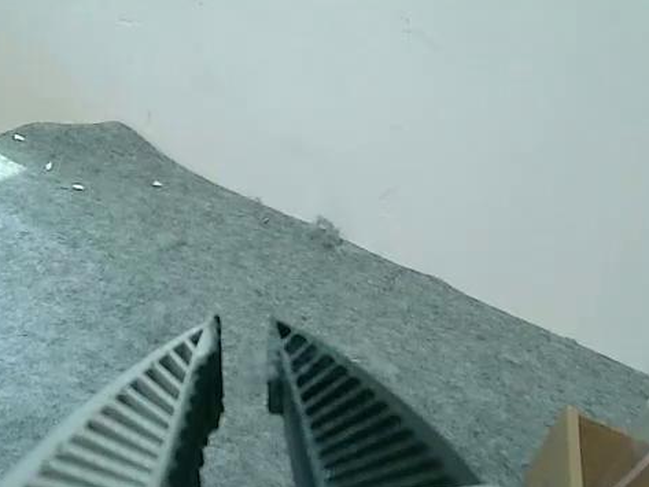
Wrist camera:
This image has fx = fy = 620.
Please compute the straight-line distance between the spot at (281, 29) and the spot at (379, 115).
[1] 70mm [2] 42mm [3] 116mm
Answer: 3
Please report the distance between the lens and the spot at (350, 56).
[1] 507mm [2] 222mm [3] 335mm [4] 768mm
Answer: 1
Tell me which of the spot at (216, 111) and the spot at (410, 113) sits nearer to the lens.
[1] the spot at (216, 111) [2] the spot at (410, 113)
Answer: 2
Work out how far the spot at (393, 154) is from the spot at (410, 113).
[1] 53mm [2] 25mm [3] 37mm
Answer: 3
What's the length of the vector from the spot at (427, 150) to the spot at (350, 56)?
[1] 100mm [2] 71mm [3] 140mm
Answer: 1
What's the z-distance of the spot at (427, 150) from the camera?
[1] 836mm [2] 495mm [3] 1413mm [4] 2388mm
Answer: 2
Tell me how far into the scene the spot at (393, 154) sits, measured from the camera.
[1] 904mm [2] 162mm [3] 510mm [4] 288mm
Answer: 3
